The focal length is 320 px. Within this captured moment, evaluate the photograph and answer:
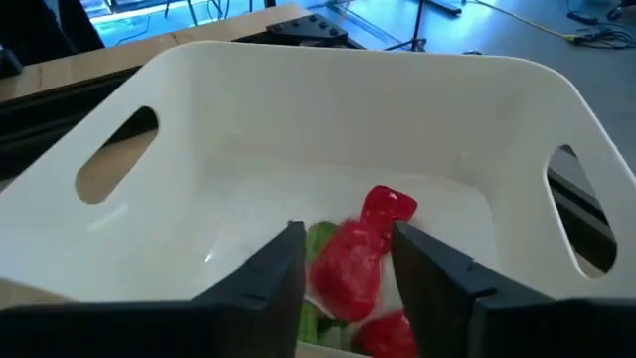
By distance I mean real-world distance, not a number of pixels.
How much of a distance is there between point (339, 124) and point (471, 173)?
0.267 feet

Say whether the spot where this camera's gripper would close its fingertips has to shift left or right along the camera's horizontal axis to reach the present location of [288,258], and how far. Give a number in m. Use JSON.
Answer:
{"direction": "left", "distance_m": 0.019}

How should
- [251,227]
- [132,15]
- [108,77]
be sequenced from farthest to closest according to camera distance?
[132,15] → [108,77] → [251,227]

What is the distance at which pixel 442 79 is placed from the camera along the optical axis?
0.154 meters

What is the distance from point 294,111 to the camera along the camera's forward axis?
183 millimetres

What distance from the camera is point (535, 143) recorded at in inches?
5.70

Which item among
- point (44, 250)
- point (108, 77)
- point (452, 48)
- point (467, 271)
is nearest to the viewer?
point (467, 271)

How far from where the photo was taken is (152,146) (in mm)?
163

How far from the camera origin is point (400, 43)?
84.82 inches

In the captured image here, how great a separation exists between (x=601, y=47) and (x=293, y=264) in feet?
9.237

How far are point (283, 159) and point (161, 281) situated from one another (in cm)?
9.7

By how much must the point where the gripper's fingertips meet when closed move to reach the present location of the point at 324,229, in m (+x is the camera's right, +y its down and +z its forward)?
(-0.010, 0.006, 0.049)

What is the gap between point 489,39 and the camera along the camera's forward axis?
2.193 meters

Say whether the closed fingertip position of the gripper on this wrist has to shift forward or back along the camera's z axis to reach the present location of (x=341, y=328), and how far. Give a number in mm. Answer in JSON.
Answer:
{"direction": "forward", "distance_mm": 26}

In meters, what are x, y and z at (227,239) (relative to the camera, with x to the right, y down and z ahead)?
(-0.053, 0.033, 0.177)

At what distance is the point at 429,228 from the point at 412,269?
0.096m

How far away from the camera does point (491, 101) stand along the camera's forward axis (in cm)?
15.4

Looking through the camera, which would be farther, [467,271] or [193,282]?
[193,282]

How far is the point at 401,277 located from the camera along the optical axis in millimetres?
94

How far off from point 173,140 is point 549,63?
2.403 m

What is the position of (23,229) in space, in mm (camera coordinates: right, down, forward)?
(-95, 16, 101)

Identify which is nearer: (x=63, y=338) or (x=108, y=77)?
(x=63, y=338)

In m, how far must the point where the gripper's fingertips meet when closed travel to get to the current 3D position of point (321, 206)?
0.080

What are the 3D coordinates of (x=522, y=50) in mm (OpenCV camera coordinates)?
(1290, -839, 2068)

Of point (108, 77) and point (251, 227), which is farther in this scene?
point (108, 77)

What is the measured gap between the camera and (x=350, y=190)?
0.642 feet

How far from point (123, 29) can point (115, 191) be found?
2.694 meters
